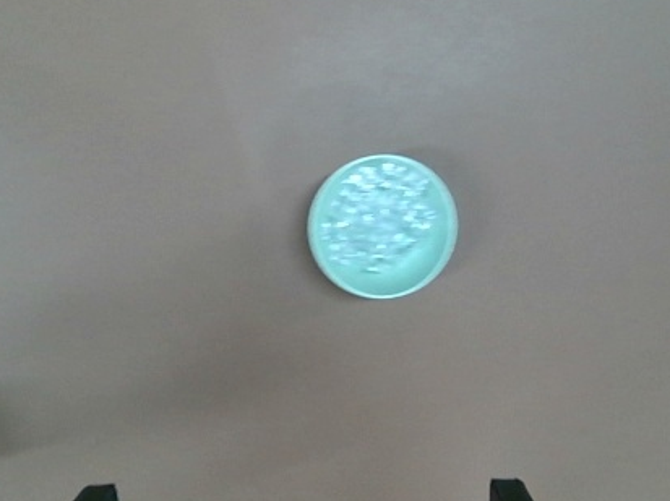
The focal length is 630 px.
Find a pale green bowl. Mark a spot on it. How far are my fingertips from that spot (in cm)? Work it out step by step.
Where the fingertips would meet: pixel (306, 492), depth: about 16.4 cm
Pale green bowl: pixel (425, 261), depth: about 60.7 cm
Ahead = object depth - fingertip depth = 60.7 - 16.4 = 44.3 cm
Right of the fingertips: about 8.6 cm
Down from the fingertips: about -6.1 cm
Straight-line distance = sqrt(ahead^2 + right^2 + down^2) = sqrt(44.3^2 + 8.6^2 + (-6.1)^2) = 45.5 cm
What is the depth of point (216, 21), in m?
0.593
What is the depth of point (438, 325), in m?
0.658
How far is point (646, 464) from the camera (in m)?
0.700
